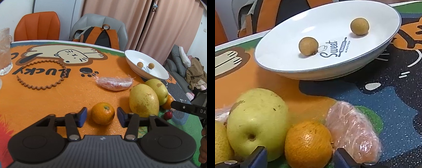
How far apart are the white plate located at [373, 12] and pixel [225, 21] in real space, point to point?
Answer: ~93.1 cm
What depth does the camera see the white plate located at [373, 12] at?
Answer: About 34.5 cm from the camera.
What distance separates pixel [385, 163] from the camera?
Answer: Close to 17.8 cm.
